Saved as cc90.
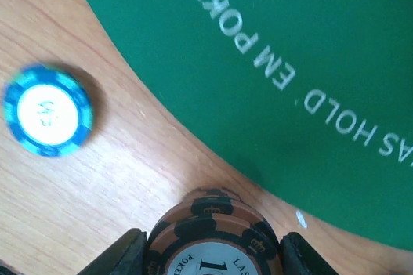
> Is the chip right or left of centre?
left
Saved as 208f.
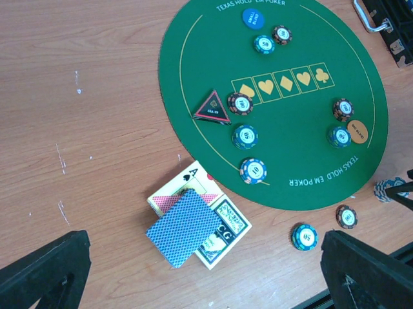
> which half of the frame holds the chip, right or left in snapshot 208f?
right
